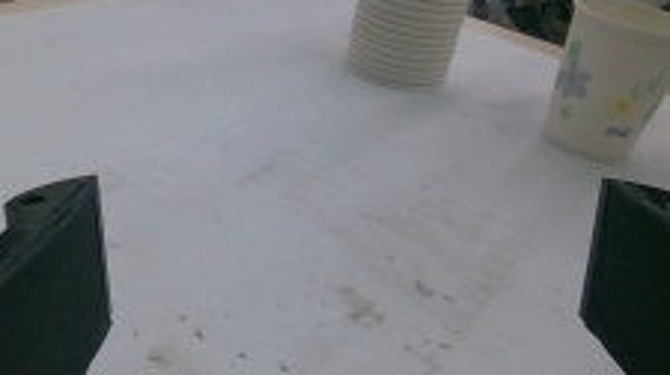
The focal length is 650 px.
Ignore everything else; how wide is the single cup located at (617, 72)?
Measured across, the single cup located at (617, 72) comes to 59 millimeters.

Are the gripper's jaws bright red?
No, they're dark, nearly black.

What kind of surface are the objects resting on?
They're on a flat white surface with brownish smudges and specks.

Estimate how far from the lens the single cup located at (617, 72) is.
The distance between the camera and the single cup located at (617, 72) comes out to 353 millimeters.

Give the true size of the single cup located at (617, 72) along its longest axis.
In the real world, the longest dimension of the single cup located at (617, 72) is about 95 millimeters.

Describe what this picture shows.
A gripper's two dark jaws are open over a stained white surface, with a stack of pale ribbed cups or rims and a flower-patterned cup near the far edge.

